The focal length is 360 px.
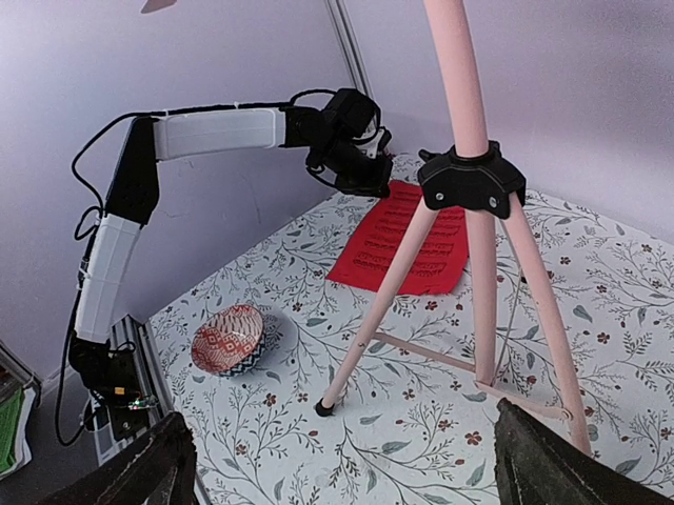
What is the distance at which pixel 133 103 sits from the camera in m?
0.552

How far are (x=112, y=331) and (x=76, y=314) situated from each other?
0.283 m

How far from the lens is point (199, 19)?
21.87 inches

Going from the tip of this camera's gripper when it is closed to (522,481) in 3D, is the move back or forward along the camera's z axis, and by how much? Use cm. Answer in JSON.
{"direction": "back", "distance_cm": 1.8}

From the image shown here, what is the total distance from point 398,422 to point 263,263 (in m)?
0.413

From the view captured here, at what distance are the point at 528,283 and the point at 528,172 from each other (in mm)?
506

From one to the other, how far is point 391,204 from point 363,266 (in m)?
0.175

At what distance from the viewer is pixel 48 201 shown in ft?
1.692

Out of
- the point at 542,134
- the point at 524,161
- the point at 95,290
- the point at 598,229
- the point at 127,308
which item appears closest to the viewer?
the point at 95,290

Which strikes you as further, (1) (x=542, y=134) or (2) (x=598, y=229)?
(1) (x=542, y=134)

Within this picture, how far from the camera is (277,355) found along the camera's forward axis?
492mm

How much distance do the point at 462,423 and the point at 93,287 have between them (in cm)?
48.7

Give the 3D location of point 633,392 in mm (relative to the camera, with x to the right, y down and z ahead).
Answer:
(320, 155, 277)

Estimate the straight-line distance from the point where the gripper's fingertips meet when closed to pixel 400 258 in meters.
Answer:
0.154

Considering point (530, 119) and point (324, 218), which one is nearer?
point (530, 119)

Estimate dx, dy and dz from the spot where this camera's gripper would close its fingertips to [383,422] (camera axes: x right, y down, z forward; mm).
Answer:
(49, 139, 273)

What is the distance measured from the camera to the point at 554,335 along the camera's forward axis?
18.0cm

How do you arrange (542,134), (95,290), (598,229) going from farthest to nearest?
(542,134)
(598,229)
(95,290)

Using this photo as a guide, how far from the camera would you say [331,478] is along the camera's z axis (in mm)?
330

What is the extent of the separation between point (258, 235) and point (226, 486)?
571mm

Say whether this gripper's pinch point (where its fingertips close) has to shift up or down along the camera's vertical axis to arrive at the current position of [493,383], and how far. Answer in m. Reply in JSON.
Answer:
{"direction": "down", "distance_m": 0.093}

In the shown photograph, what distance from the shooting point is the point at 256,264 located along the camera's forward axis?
2.233ft

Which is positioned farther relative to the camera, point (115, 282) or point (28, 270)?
point (28, 270)

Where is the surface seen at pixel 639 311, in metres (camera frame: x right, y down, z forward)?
(0.384, 0.078, 0.342)

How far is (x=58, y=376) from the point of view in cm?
58.8

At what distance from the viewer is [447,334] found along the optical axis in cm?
43.2

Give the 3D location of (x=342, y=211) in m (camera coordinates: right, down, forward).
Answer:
(0.009, -0.079, 0.733)
